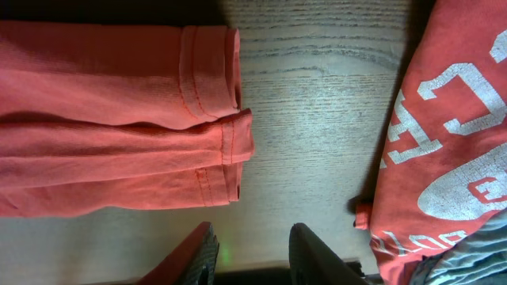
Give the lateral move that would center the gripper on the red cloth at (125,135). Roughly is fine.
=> 66 millimeters left
